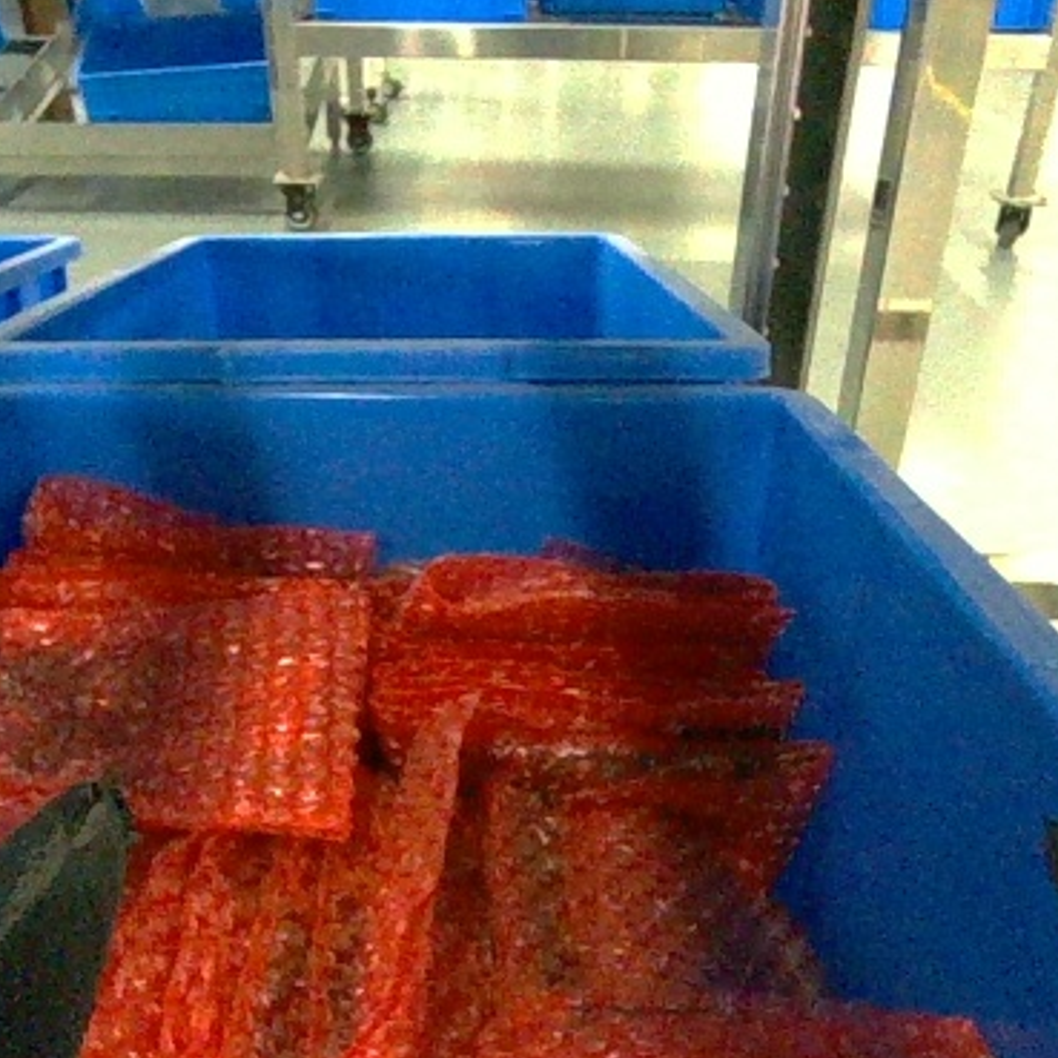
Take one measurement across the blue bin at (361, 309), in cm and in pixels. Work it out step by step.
True size ≈ 34.4 cm
Opposite edges: (41, 309), (721, 309)
Size in pixels = 721 − 41 = 680 px
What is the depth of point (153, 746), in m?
0.349
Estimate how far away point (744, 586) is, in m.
0.407
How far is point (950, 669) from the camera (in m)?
0.289
